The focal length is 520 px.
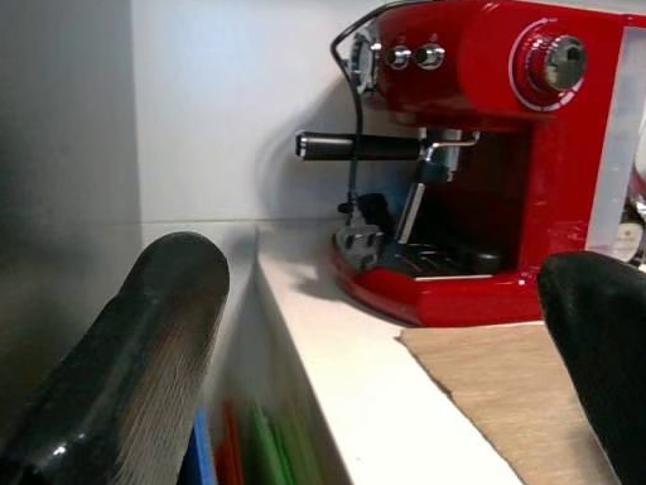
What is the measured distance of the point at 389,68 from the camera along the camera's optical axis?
0.433m

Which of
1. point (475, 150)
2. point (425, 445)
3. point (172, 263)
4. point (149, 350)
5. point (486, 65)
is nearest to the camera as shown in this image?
point (149, 350)

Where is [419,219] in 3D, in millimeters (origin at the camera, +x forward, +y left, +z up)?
(567, -107, 26)

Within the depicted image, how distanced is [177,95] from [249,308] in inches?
10.33

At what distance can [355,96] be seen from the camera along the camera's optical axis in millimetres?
465

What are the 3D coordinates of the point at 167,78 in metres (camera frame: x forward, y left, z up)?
(0.541, 0.165, 0.173)

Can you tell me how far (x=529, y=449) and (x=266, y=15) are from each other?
1.586 ft

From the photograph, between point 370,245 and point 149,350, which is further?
point 370,245

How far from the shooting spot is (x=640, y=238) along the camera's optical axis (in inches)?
22.32

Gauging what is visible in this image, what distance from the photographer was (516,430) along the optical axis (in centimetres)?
29.6

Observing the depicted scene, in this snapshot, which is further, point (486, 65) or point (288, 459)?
point (288, 459)

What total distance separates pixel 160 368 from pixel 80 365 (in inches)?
0.39

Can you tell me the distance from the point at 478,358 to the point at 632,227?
31.5 centimetres

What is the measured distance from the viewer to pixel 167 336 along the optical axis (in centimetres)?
7.1

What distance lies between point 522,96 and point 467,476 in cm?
28.6

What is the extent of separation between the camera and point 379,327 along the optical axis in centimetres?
43.0

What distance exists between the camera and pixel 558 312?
0.093 metres

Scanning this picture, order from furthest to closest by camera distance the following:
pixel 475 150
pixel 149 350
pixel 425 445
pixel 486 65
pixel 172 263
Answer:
pixel 475 150
pixel 486 65
pixel 425 445
pixel 172 263
pixel 149 350

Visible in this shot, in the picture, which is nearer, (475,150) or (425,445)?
(425,445)

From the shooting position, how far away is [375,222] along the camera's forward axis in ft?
1.859

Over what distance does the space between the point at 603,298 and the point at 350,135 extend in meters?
0.404

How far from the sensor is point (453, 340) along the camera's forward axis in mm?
407

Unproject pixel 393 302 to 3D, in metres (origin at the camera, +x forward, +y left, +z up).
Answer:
(0.440, -0.060, -0.051)
